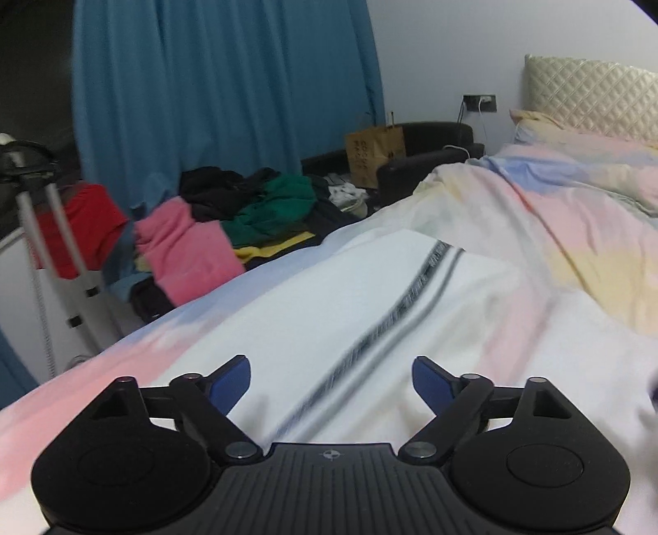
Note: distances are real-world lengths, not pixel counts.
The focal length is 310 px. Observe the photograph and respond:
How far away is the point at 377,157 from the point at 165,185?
0.934 meters

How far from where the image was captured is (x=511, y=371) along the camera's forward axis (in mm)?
208

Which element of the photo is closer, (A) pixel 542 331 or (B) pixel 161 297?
(A) pixel 542 331

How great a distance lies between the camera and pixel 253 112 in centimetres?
125.9

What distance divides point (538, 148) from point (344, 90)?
3.679 ft

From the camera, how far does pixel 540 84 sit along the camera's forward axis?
80.4 centimetres

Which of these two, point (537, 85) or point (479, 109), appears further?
point (479, 109)

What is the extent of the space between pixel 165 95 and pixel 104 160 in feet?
1.254

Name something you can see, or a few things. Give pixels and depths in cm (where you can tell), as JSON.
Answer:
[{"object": "pastel bed cover", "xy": [555, 214], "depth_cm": 45.7}, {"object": "headboard", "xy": [592, 95]}, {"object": "dark striped band", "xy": [374, 335]}, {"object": "red cloth", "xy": [78, 231], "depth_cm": 77.8}, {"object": "blue curtain", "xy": [222, 82], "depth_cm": 114.2}, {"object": "paper bag", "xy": [374, 152], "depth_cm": 128.1}]

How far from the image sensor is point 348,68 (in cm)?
142.4

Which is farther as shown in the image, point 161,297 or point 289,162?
point 289,162

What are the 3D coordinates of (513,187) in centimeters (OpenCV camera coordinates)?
(39.1, -21.3, 56.1)

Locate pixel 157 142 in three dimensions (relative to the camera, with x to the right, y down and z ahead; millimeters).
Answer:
(-754, -624, 1083)

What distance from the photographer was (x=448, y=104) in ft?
4.225

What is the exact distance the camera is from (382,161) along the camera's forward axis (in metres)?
1.300

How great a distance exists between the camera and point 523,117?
89.1 centimetres

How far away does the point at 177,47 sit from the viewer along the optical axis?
3.098 ft

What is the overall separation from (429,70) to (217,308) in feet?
5.277
